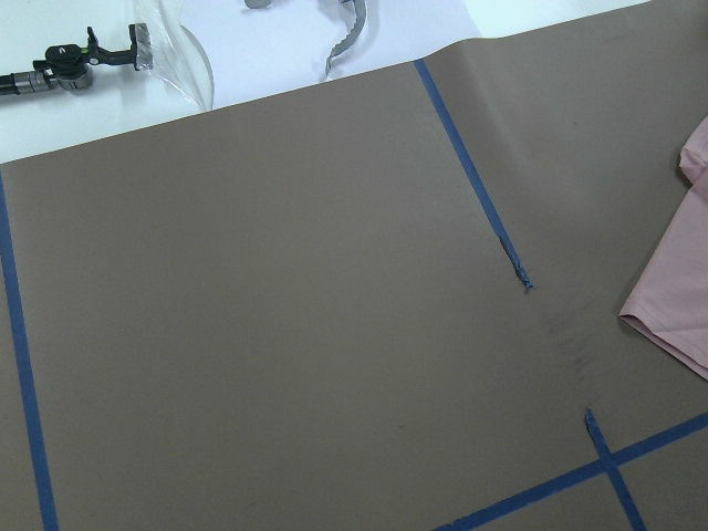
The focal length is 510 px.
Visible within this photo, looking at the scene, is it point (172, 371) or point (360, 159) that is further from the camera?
point (360, 159)

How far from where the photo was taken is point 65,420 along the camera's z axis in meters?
0.383

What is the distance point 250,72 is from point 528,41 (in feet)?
0.950

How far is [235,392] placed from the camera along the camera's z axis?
39.9 centimetres

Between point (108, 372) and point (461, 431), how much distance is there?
0.277 meters

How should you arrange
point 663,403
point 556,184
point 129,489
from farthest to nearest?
point 556,184 > point 663,403 > point 129,489

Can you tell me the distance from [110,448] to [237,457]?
0.094 m

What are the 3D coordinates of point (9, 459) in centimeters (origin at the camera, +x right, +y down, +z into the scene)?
(-25.1, 13.9, 37.2)

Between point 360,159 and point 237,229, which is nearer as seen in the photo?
point 237,229

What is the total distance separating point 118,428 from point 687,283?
0.489 m

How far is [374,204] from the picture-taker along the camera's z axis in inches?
18.07

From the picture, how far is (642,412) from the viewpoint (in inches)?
16.39

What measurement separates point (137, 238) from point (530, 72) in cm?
40.8

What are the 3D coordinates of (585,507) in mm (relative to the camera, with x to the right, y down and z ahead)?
(176, 182, 390)

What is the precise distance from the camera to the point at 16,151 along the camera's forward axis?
49.7 cm

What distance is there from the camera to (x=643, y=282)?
1.479 ft

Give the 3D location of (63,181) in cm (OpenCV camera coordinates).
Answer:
(-25.1, -7.5, 44.3)

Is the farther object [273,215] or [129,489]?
[273,215]

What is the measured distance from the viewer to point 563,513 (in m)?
0.387

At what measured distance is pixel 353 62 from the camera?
0.549m

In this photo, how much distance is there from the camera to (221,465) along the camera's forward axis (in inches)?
15.02

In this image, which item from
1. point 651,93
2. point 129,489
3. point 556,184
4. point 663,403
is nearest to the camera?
point 129,489

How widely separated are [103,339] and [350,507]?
0.230 m
